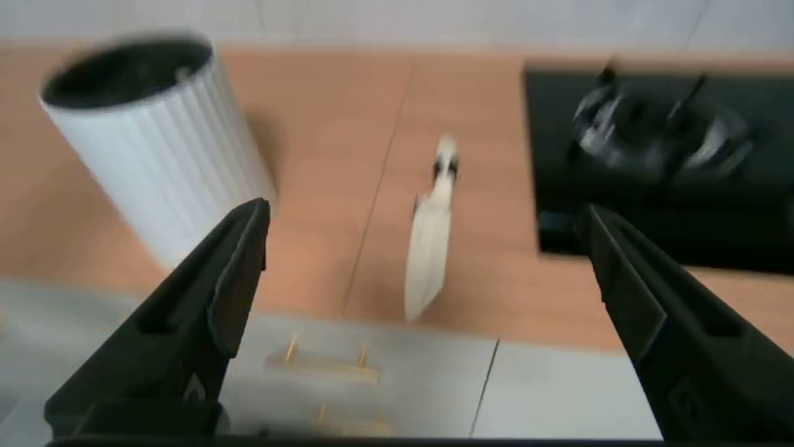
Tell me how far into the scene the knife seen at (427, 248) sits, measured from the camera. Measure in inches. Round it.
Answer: around 17 inches
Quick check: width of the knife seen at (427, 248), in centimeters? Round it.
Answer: around 4 centimeters
